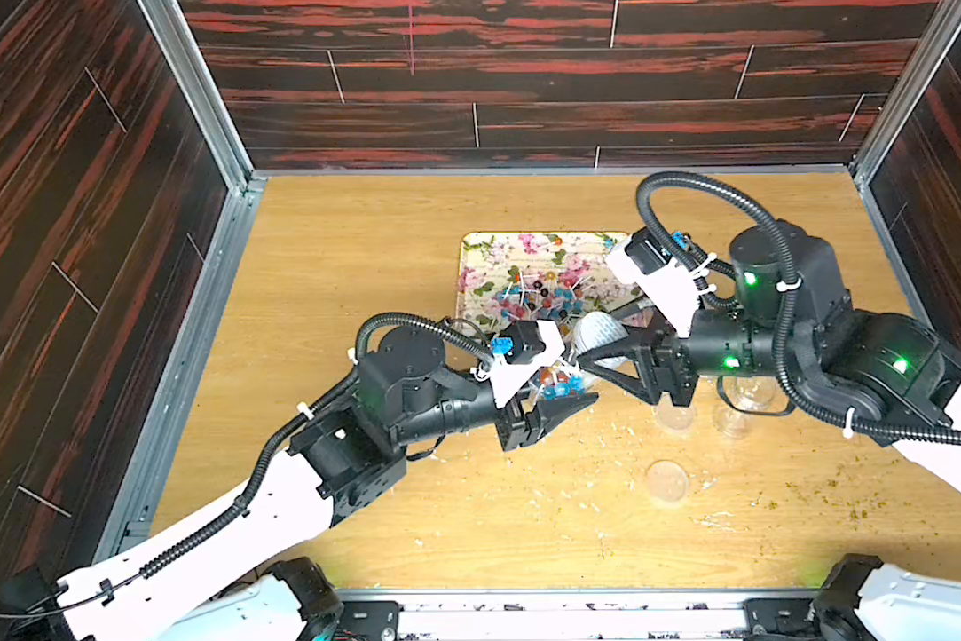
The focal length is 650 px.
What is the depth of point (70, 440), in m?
0.81
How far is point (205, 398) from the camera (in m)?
0.95
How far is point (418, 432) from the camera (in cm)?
59.1
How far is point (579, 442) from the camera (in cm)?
89.9
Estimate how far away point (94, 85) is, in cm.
84.9
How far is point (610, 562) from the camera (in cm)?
80.6
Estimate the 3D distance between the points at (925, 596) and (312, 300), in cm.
85.9
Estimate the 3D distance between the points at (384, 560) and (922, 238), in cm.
96.7
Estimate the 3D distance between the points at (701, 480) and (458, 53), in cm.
72.3
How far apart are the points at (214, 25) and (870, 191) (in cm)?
118.7
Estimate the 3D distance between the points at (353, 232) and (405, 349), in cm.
62.9
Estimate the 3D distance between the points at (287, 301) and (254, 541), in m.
0.60
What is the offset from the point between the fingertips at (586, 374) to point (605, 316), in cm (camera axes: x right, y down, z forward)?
1.4, -6.4, -4.2
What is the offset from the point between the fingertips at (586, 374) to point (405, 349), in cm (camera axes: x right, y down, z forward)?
-16.4, -4.6, -11.8
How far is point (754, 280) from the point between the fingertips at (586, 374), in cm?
25.1
